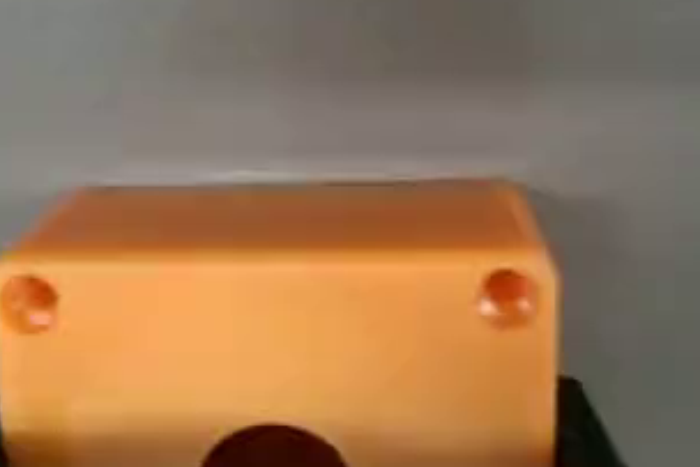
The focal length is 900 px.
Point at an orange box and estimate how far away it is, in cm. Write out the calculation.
Pixel: (275, 394)
Opposite edges: (1, 414), (553, 414)
Size in the image = 553 − 1 = 552 px
Actual size ≈ 7.4 cm
Distance from the camera = focal length × actual size / size in the image = 900 × 7.4 / 552 = 12.1 cm
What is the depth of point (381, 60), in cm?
14.4
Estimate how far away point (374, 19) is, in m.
0.143
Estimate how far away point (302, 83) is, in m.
0.145
